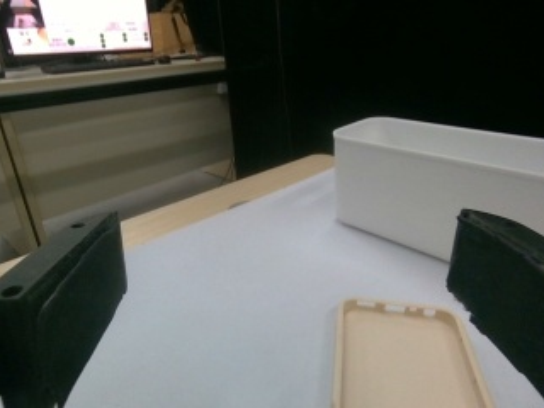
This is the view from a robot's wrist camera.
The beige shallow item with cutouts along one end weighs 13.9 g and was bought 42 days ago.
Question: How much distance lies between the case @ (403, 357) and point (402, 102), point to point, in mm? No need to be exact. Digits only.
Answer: 916

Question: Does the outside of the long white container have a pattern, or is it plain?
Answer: It is plain

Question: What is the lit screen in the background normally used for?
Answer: Displaying images from a computer

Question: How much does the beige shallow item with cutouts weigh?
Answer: 13.9 g

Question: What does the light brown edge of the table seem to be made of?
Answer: Wood or wood laminate

